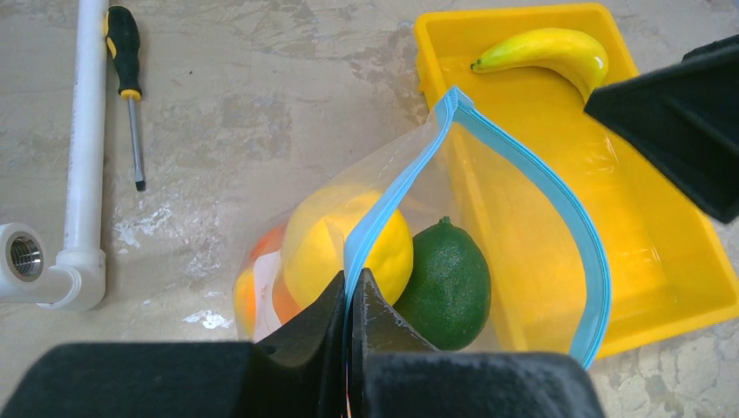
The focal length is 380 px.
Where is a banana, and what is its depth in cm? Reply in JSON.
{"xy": [560, 50], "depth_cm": 41.2}
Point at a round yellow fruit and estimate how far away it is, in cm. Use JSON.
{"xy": [391, 254], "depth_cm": 19.6}
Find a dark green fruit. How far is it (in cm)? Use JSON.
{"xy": [442, 305], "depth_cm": 21.7}
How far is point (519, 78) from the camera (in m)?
0.465
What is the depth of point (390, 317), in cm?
9.4
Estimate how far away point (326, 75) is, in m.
0.430
